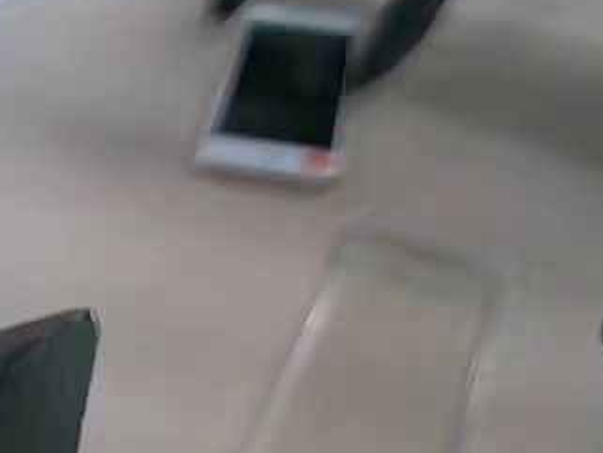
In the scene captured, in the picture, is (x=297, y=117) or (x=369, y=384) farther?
(x=297, y=117)

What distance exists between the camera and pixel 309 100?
0.325 m

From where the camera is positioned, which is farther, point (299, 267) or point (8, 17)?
point (8, 17)

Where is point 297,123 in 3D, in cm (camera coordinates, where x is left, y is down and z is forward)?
(0.2, -4.3, 31.5)

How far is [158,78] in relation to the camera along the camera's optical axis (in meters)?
0.336

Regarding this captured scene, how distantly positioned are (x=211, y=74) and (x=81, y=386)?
0.262 meters

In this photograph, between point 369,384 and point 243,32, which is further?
point 243,32

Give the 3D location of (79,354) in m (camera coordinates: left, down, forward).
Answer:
(0.028, 0.016, 0.093)

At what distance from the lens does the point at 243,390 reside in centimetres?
22.5

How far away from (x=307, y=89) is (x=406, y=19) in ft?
0.167

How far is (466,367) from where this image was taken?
0.237m

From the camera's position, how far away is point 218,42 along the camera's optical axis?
35.8 centimetres

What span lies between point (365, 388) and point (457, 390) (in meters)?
0.029

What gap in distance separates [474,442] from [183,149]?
0.162 metres

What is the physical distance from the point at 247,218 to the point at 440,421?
104 mm

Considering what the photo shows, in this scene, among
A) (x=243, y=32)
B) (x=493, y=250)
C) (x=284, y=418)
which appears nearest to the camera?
(x=284, y=418)

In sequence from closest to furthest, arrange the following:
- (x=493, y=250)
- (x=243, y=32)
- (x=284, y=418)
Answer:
(x=284, y=418) → (x=493, y=250) → (x=243, y=32)

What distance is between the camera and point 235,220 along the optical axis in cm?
27.7

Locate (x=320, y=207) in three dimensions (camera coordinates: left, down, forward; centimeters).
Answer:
(-0.7, -0.7, 28.5)

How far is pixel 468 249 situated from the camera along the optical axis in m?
0.274

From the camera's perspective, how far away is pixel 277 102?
32.4 centimetres

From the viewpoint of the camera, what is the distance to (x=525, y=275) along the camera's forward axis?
0.267m

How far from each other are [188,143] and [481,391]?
0.153 metres
